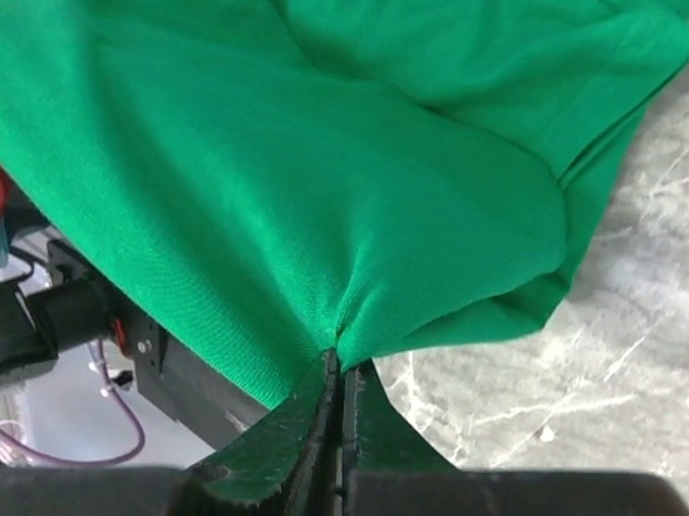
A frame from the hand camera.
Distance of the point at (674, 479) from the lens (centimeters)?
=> Roughly 26.3 centimetres.
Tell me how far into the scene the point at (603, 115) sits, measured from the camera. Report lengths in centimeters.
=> Estimated at 22.8 centimetres.
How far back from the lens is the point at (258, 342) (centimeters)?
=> It's roughly 15.9 centimetres from the lens.
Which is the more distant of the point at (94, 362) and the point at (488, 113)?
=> The point at (94, 362), by depth.
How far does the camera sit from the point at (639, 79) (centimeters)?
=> The depth is 21.4 centimetres.
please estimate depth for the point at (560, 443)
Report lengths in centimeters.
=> It's roughly 29.9 centimetres from the lens.
